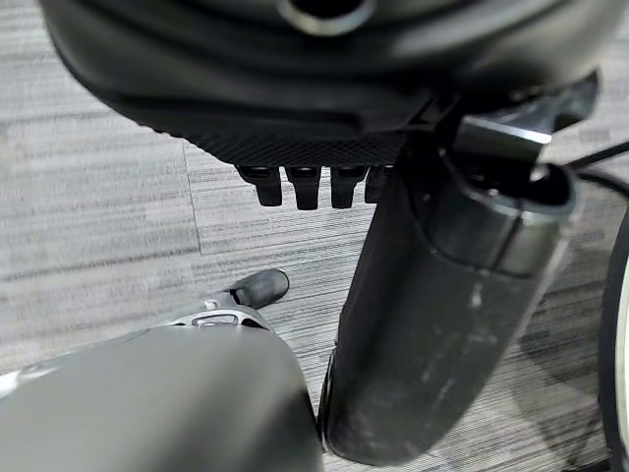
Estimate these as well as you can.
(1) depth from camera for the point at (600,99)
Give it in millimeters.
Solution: Roughly 798 mm.
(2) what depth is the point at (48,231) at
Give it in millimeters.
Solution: Roughly 547 mm.
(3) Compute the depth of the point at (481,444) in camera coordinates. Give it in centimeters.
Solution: Roughly 66.4 cm.
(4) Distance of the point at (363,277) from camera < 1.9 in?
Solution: No.
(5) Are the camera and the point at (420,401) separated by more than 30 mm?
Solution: Yes.
